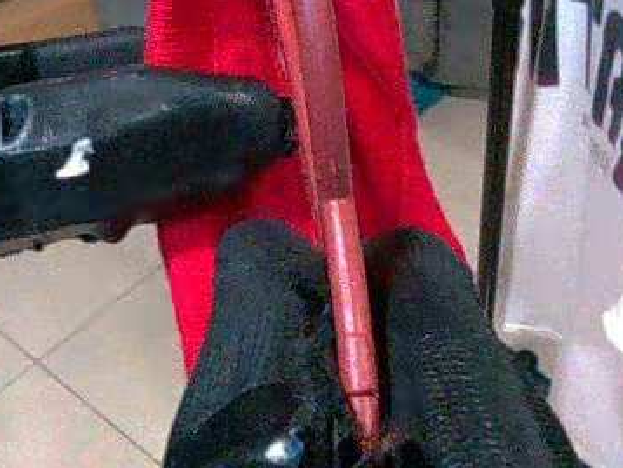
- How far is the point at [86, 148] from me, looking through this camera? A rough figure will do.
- 11 cm
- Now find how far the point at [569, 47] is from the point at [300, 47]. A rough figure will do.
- 61 cm
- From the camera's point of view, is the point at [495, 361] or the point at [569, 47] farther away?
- the point at [569, 47]
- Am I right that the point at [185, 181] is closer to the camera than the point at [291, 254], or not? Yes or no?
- no
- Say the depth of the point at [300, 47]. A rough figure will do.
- 8 cm
